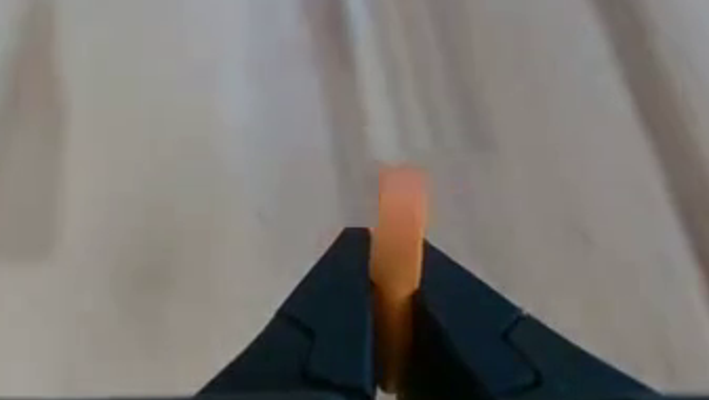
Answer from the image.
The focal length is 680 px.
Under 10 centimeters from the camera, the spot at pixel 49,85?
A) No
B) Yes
A
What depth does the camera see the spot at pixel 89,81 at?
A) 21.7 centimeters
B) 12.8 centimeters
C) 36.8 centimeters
A
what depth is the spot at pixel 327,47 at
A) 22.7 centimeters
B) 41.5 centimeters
A
